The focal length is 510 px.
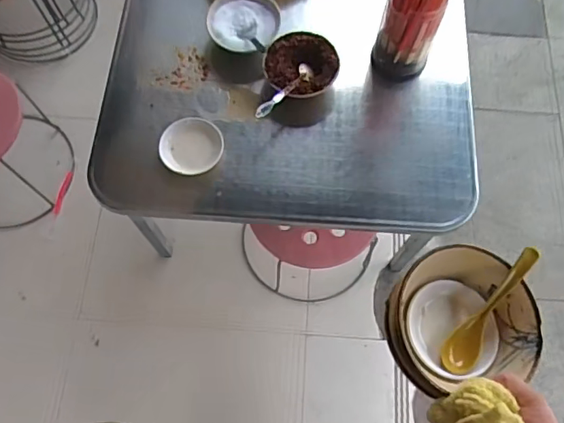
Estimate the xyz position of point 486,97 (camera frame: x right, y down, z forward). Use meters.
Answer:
(0.634, -0.354, 1.582)

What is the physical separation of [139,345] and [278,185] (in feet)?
2.261

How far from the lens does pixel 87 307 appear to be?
4.353ft

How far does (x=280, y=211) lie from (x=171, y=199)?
18.7 centimetres

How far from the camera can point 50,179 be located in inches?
56.02

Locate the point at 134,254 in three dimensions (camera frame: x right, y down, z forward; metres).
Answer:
(-0.398, 0.115, 1.373)

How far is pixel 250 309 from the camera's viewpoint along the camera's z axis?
1345 millimetres

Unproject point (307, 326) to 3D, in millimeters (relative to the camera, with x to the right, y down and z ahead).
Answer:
(67, 297, 1312)

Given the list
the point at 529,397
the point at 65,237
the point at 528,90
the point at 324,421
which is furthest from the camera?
the point at 528,90

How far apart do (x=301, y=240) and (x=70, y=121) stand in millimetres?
822

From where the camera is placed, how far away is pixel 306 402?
49.63 inches

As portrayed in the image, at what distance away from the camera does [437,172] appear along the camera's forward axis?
90.7 cm

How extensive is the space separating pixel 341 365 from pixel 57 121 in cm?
104.7

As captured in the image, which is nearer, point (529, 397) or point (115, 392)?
point (529, 397)

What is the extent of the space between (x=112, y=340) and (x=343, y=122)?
0.828m

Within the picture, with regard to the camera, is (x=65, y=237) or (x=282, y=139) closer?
(x=282, y=139)

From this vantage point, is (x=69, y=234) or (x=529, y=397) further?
(x=69, y=234)

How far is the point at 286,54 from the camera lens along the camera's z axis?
0.910 metres

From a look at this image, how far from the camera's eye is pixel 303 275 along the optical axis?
4.467 ft

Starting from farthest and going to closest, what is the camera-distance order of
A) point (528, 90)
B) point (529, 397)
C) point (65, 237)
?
1. point (528, 90)
2. point (65, 237)
3. point (529, 397)

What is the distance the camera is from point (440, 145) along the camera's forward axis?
3.039 feet

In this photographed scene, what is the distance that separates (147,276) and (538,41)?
1.470 metres

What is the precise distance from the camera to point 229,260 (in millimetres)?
1370
